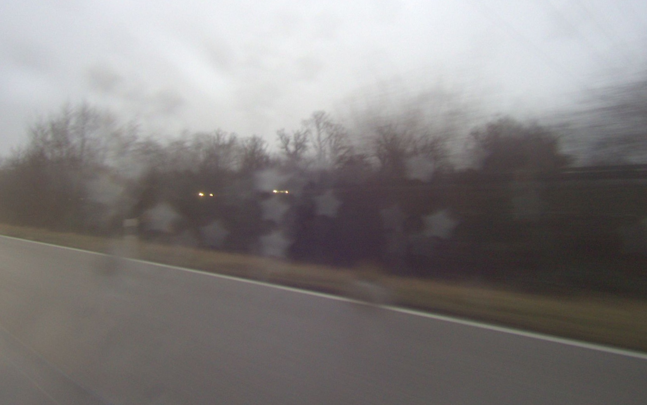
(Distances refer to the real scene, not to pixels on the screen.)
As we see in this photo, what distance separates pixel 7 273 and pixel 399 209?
30.1 feet

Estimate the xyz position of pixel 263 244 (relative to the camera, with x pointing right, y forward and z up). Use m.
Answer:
(-2.04, 13.68, -1.38)

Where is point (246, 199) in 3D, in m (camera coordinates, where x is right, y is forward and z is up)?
(-3.27, 17.06, 0.12)

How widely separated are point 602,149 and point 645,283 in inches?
125

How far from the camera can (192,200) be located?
1725 cm

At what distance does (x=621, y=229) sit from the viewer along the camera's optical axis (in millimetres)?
8186

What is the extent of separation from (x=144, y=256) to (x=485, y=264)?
8.59 meters

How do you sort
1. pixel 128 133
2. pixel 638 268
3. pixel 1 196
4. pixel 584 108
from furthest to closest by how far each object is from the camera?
pixel 1 196, pixel 128 133, pixel 584 108, pixel 638 268

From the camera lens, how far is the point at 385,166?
13.2 meters

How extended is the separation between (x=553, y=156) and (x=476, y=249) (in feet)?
9.30

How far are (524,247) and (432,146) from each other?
3854 millimetres

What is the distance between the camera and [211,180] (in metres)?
17.0

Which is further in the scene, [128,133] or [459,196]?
[128,133]

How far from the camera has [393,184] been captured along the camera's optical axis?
11930 mm

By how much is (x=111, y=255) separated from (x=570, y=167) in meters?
11.6

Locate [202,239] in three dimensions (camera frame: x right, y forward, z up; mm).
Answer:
(-4837, 16038, -1427)

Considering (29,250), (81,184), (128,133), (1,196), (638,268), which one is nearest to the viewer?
(638,268)

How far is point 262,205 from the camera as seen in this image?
15.3 meters

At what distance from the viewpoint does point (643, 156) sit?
9450 mm

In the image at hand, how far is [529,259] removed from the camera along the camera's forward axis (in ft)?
30.5

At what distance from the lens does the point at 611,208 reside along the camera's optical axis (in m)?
9.09

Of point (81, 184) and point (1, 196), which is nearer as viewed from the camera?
point (81, 184)

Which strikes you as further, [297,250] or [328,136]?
[328,136]
